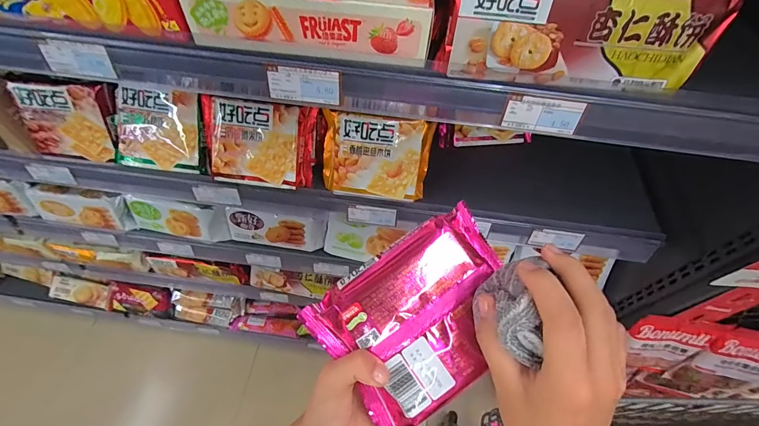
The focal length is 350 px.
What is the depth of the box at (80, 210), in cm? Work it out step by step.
Opposite edges: (28, 197), (128, 212)
Real span ≈ 19.8 cm
Apparent span = sqrt((128 - 28)^2 + (212 - 197)^2) = 101 px
Distance from the camera = focal length * real span / apparent span = 350 * 19.8 / 101 = 68.6 cm
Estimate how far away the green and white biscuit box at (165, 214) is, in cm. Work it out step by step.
Opposite edges: (124, 198), (216, 212)
Real span ≈ 18.7 cm
Apparent span = sqrt((216 - 124)^2 + (212 - 198)^2) = 93 px
Distance from the camera = focal length * real span / apparent span = 350 * 18.7 / 93 = 70.4 cm
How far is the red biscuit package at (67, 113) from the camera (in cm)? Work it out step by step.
Opposite edges: (6, 90), (111, 104)
Real span ≈ 15.4 cm
Apparent span = sqrt((111 - 6)^2 + (104 - 90)^2) = 106 px
Distance from the camera = focal length * real span / apparent span = 350 * 15.4 / 106 = 50.8 cm
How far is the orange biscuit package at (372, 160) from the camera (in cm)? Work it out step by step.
Opposite edges: (322, 154), (430, 154)
Real span ≈ 15.4 cm
Apparent span = 430 - 322 = 108 px
Distance from the camera = focal length * real span / apparent span = 350 * 15.4 / 108 = 49.9 cm
